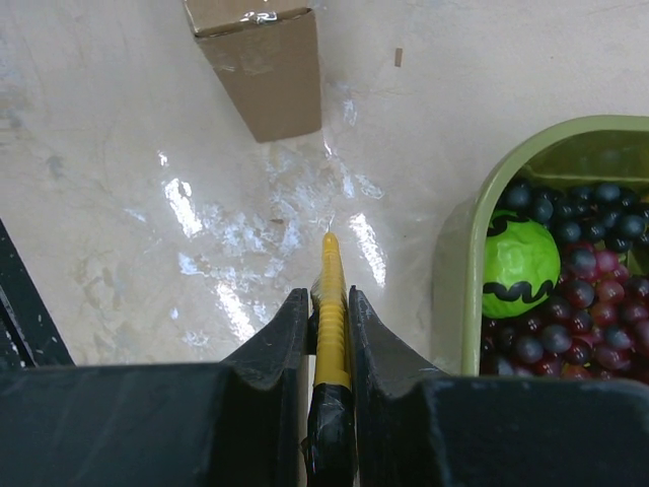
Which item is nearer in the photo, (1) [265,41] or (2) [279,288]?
(1) [265,41]

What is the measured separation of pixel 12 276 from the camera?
382 millimetres

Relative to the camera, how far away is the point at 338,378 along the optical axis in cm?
9.8

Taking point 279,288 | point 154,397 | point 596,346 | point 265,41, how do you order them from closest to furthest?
1. point 154,397
2. point 265,41
3. point 596,346
4. point 279,288

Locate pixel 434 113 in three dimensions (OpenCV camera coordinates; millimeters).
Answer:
(97, -130, 380)

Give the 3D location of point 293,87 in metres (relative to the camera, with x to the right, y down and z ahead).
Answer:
(-0.027, -0.112, 0.276)

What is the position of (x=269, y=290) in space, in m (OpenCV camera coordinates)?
(-0.060, 0.039, 0.378)

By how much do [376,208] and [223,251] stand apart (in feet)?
0.49

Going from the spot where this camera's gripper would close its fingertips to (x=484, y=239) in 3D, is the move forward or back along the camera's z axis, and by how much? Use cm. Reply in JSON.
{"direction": "forward", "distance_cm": 6.0}

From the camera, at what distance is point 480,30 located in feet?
1.25

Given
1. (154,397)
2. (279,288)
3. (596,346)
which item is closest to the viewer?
(154,397)

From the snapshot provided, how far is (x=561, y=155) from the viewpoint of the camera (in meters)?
0.26

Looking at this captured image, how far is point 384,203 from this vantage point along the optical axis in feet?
1.24

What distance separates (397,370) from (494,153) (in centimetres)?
35.2

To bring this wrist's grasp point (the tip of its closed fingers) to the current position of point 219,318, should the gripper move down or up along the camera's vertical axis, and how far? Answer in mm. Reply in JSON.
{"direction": "down", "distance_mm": 47}

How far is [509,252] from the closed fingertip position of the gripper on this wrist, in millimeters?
174

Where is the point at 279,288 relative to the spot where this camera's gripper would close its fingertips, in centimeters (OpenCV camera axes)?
(-4.9, 1.9, 22.8)

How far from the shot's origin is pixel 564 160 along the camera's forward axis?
0.889 feet

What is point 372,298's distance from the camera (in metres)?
0.38

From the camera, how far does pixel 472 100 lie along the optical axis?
0.38 meters

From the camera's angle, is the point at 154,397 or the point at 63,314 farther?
the point at 63,314

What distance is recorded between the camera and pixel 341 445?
8.6 centimetres

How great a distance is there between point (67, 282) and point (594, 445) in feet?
1.46

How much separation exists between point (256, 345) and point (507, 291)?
228mm

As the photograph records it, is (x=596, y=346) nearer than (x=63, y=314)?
Yes

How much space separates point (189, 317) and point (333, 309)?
0.29m

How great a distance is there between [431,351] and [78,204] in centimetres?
36.5
